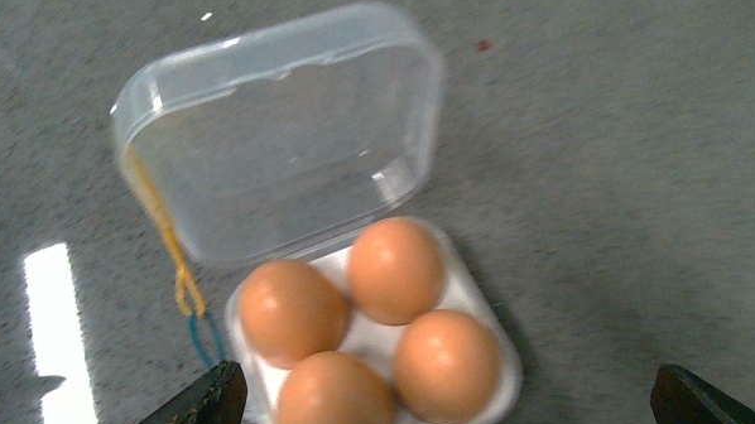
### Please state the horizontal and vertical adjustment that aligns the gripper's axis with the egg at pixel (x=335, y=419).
2.8 cm to the left and 5.2 cm down.

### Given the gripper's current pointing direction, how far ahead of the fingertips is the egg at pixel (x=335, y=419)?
3.7 cm.

